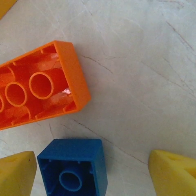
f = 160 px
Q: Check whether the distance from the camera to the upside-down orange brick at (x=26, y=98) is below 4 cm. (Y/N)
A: N
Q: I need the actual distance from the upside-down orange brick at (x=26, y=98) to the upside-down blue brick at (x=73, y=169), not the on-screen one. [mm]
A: 45 mm
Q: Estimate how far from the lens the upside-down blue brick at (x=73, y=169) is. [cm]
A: 8.4 cm
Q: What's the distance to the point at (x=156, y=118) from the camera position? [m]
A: 0.086 m
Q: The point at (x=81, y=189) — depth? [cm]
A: 9.0 cm
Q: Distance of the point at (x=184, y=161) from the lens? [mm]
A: 75 mm
